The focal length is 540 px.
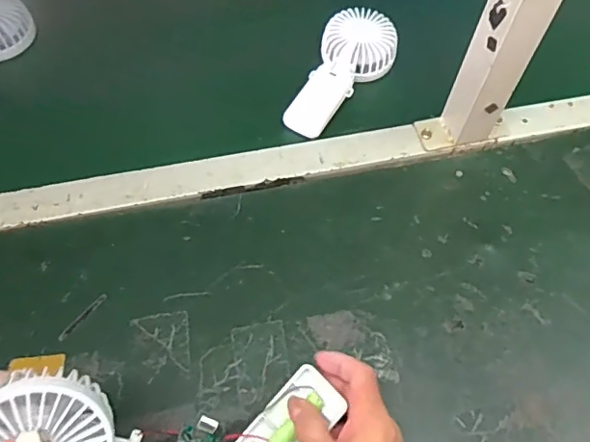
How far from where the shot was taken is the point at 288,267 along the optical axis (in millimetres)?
514

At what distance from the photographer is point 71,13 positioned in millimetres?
633

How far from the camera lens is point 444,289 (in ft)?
1.655

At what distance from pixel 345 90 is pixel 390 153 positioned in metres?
0.090

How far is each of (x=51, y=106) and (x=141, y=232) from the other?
242 mm

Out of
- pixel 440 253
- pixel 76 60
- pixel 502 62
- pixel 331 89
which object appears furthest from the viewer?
pixel 76 60

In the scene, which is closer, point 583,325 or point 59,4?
point 583,325

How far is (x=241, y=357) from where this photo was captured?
472mm

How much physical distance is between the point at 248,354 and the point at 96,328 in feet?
0.441

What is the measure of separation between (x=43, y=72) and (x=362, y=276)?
0.447m

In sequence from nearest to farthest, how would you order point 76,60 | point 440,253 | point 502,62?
1. point 502,62
2. point 440,253
3. point 76,60

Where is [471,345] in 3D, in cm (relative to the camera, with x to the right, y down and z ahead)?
(15.4, 10.6, 48.0)

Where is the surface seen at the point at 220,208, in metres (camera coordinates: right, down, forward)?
(-0.075, -0.014, 0.539)

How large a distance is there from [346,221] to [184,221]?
159mm

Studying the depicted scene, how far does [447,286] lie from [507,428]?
12.3cm

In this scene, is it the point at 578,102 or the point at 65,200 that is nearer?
the point at 65,200

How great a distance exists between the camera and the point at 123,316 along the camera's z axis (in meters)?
0.486

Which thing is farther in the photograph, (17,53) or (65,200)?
(17,53)

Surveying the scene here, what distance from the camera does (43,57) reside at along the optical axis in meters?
0.633

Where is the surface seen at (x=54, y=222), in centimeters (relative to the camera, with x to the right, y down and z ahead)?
(-23.2, 0.0, 52.3)

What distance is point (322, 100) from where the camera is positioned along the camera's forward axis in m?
0.583

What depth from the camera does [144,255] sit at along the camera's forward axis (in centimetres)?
50.6

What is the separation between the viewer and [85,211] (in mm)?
530
